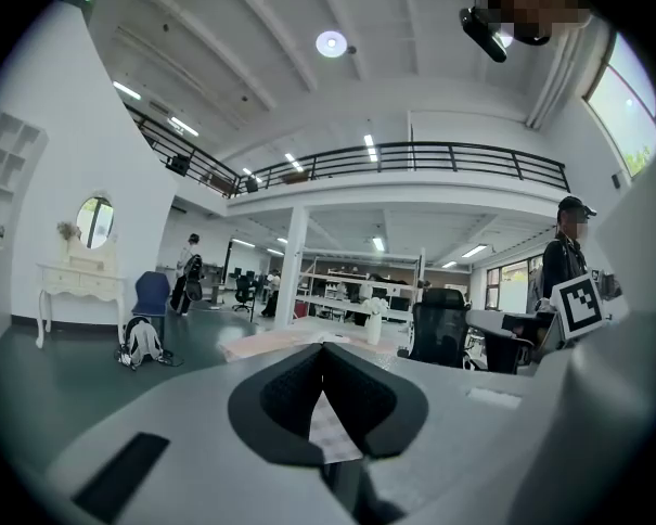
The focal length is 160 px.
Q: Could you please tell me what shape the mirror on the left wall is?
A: The mirror has a rounded, oval shape.
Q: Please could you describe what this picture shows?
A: It is a wide-angle view past a dark gripper over a pale tabletop, showing a bright, high-ceilinged workspace with desks, chairs, people and an upper balcony with black railings.
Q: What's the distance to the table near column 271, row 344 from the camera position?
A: about 69cm
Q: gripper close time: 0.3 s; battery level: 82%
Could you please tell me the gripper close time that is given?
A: The gripper close time is 0.3 s.
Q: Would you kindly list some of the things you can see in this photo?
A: I can see a white dressing table, a mirror, chairs, a backpack on the floor, a white vase, a balcony railing, ceiling lights and several people.
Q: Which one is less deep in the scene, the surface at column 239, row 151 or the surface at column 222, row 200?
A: the surface at column 222, row 200
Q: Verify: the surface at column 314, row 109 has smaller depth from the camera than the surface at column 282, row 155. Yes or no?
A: yes
